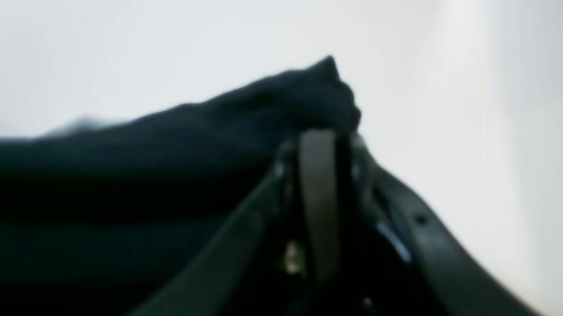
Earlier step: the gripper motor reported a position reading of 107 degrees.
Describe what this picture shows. A blurry close-up shows dark cloth at a gripper's dark fingers, against a pale, plain background.
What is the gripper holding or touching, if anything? Dark fabric
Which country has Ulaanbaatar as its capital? Ulaanbaatar is the capital of Mongolia.
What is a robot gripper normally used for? Grasping and moving objects
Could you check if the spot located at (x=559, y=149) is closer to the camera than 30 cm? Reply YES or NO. YES
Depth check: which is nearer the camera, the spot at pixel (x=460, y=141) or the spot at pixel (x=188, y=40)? the spot at pixel (x=460, y=141)
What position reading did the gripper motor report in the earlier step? The gripper motor reported 107 degrees.
